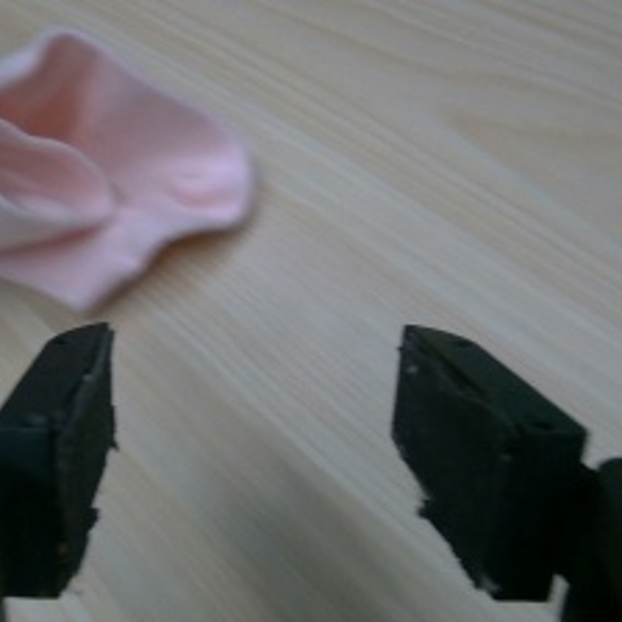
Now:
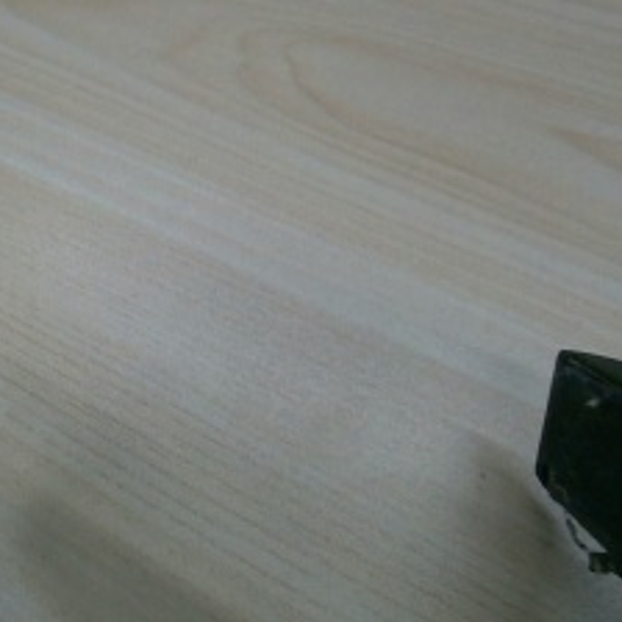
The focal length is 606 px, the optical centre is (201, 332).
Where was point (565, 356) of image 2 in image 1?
on the gripper
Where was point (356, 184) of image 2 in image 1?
out of view
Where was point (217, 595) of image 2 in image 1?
out of view
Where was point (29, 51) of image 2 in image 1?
[432, 153]
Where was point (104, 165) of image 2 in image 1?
[530, 299]
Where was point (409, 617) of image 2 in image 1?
out of view
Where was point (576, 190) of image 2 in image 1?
out of view
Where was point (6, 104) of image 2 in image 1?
[417, 211]
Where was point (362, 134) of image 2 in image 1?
out of view
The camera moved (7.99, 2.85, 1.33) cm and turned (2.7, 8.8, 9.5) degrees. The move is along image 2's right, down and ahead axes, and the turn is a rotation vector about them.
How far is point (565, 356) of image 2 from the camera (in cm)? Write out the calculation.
Same point in image 1: it moves with the camera, so can't triangulate
Depth ≈ 8.0 cm
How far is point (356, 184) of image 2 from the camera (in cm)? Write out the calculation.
Same point in image 1: out of view, so can't triangulate
Depth ≈ 13.8 cm
